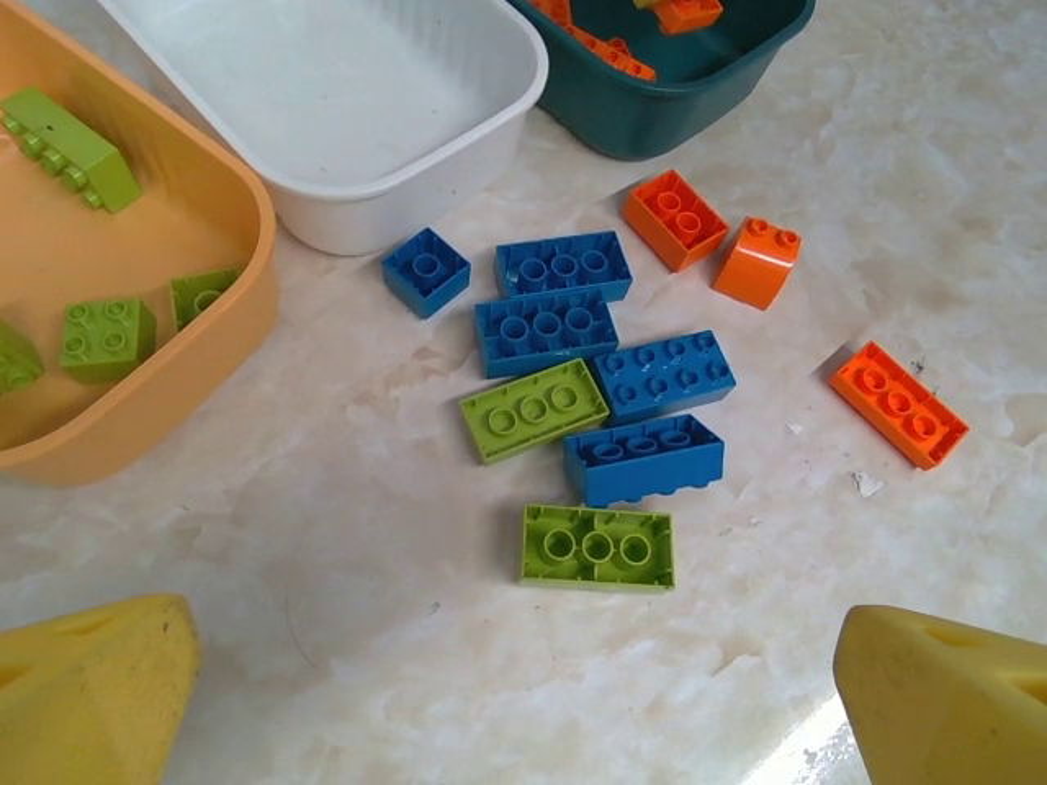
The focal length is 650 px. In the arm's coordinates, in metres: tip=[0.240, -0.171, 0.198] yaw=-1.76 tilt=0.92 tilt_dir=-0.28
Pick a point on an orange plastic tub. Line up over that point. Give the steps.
Orange plastic tub: at (202, 216)
Where the gripper would land: (461, 683)
Error right in the picture ≈ -0.141 m
Error up in the picture ≈ 0.214 m
Picture right, in the arm's axes = (cos(yaw), sin(yaw)) = (cos(-1.76), sin(-1.76)) = (-0.188, -0.982)
Picture up, in the arm's axes = (-sin(yaw), cos(yaw)) = (0.982, -0.188)
Move = error right × picture right + error up × picture up = -0.141 × (-0.188, -0.982) + 0.214 × (0.982, -0.188) = (0.237, 0.098) m
New position = tip + move = (0.240, -0.171) + (0.237, 0.098) = (0.477, -0.073) m
Length of the move = √(0.237² + 0.098²) = 0.256 m
Lined up already (within 0.02 m)? 0.256 ≥ 0.02, so no
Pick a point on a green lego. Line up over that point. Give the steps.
Green lego: at (553, 401)
Where the gripper would land: (461, 683)
Error right in the picture ≈ 0.037 m
Error up in the picture ≈ 0.119 m
Picture right, in the arm's axes = (cos(yaw), sin(yaw)) = (cos(-1.76), sin(-1.76)) = (-0.188, -0.982)
Picture up, in the arm's axes = (-sin(yaw), cos(yaw)) = (0.982, -0.188)
Move = error right × picture right + error up × picture up = 0.037 × (-0.188, -0.982) + 0.119 × (0.982, -0.188) = (0.110, -0.059) m
New position = tip + move = (0.240, -0.171) + (0.110, -0.059) = (0.350, -0.230) m
Length of the move = √(0.110² + (-0.059)²) = 0.125 m
Lined up already (within 0.02 m)? 0.125 ≥ 0.02, so no
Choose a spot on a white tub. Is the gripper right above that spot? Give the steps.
White tub: at (377, 110)
Where the gripper would land: (461, 683)
Error right in the picture ≈ -0.062 m
Error up in the picture ≈ 0.307 m
Picture right, in the arm's axes = (cos(yaw), sin(yaw)) = (cos(-1.76), sin(-1.76)) = (-0.188, -0.982)
Picture up, in the arm's axes = (-sin(yaw), cos(yaw)) = (0.982, -0.188)
Move = error right × picture right + error up × picture up = -0.062 × (-0.188, -0.982) + 0.307 × (0.982, -0.188) = (0.313, 0.003) m
New position = tip + move = (0.240, -0.171) + (0.313, 0.003) = (0.553, -0.168) m
Length of the move = √(0.313² + 0.003²) = 0.313 m
Lined up (within 0.02 m)? 0.313 ≥ 0.02, so no
